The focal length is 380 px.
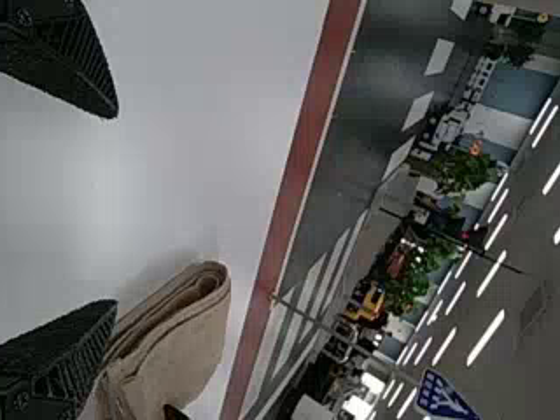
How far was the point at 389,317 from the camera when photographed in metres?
10.267

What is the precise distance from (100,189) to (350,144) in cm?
382.1

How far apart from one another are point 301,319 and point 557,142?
6.962 m

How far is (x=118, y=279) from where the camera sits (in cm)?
33.5

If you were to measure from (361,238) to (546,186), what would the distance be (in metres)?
3.843

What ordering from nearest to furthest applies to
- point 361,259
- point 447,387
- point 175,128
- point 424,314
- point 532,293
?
point 175,128
point 447,387
point 532,293
point 361,259
point 424,314

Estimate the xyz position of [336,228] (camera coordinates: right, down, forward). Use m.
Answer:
(0.738, 0.239, 4.990)

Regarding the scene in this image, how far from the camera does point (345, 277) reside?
24.447 ft

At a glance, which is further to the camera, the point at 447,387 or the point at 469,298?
the point at 469,298

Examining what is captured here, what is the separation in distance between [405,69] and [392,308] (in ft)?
23.794

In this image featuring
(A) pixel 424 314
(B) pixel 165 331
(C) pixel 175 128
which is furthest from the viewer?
(A) pixel 424 314

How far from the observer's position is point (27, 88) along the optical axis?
0.656ft

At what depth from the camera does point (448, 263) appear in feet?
33.792

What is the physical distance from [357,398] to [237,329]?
31.053 feet

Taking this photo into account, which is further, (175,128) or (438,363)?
(438,363)

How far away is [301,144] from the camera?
9.168 ft

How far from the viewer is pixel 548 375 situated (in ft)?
13.803

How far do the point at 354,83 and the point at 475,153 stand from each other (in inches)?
290.67

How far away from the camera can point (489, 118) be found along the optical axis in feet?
33.918

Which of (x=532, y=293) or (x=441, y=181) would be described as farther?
(x=441, y=181)

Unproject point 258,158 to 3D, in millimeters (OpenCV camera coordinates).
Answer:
(-27, -63, 464)

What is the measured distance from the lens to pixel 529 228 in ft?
24.197

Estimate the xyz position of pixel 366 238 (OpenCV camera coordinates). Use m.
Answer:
(1.736, 0.580, 7.701)
